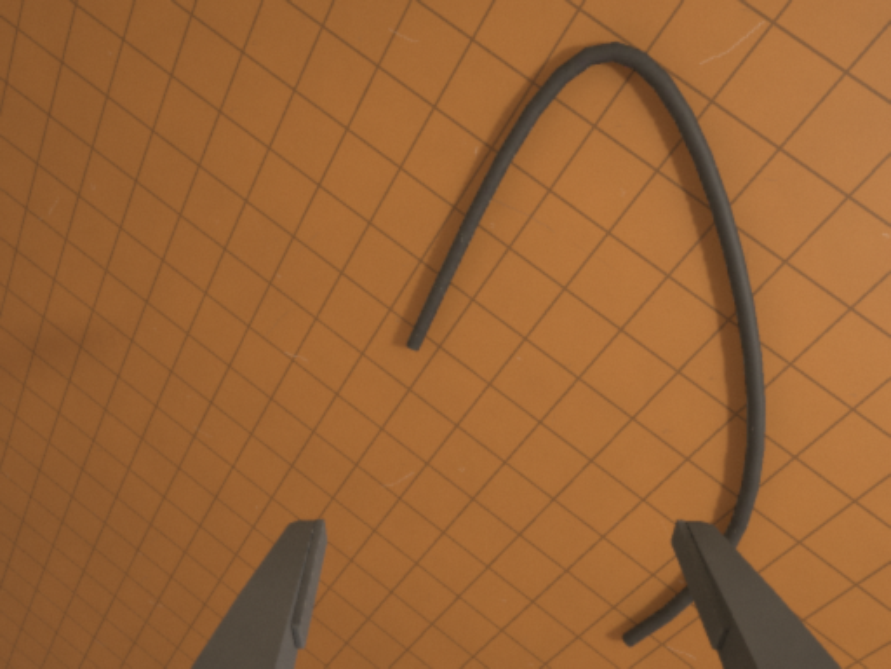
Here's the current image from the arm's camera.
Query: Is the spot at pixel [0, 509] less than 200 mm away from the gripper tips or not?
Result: no
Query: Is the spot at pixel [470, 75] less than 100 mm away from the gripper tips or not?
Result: no
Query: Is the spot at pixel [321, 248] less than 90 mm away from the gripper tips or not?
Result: no
